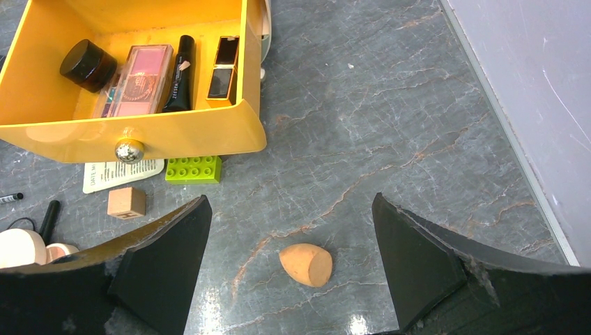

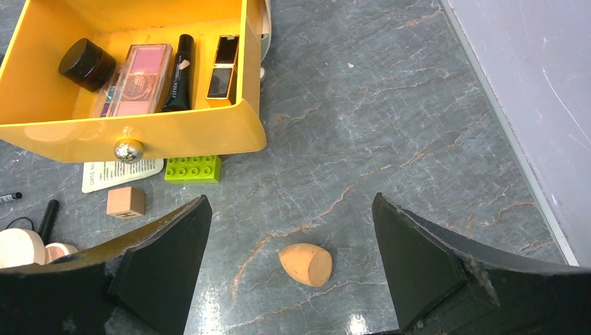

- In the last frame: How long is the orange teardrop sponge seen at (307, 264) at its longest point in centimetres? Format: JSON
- {"estimate_cm": 5.6}
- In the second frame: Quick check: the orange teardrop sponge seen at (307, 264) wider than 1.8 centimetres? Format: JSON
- {"estimate": true}
